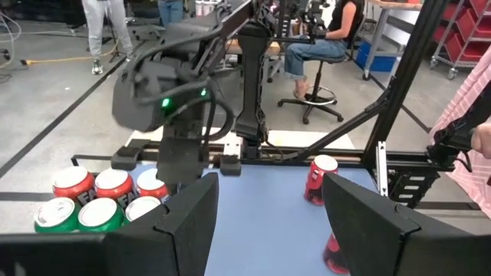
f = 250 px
If a curtain were drawn across the photo starting from the left edge, would the green can at (57, 215) be hidden before the centre is? -> Yes.
Would someone who claims the green can at (57, 215) lies left of the image centre be mistaken? -> No.
Which side should I shove the red Coca-Cola can at (113, 179) from, right or left, so it slides out of the frame across the more distant side edge? -> Left.
